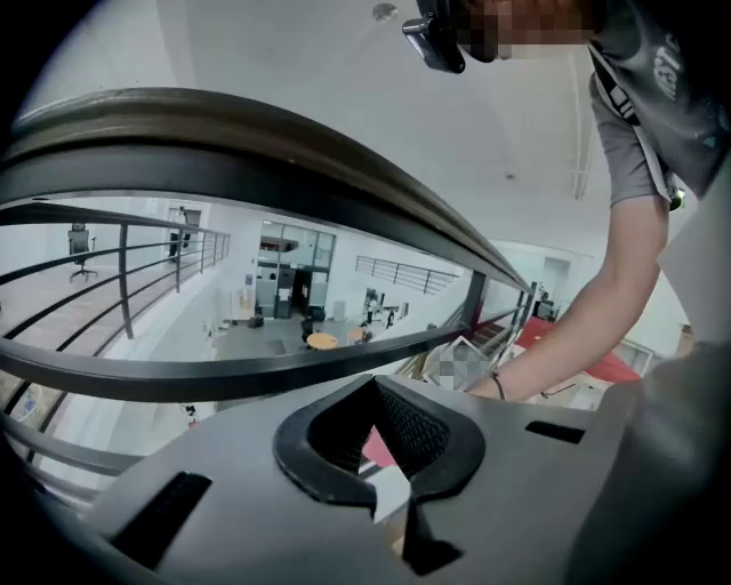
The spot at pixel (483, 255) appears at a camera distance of 0.35 metres.
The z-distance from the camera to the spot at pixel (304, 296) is 8.50 metres.
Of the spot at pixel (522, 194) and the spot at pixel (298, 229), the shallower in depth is the spot at pixel (522, 194).
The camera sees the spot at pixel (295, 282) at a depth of 8.04 metres.
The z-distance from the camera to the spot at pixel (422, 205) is 0.19 metres.
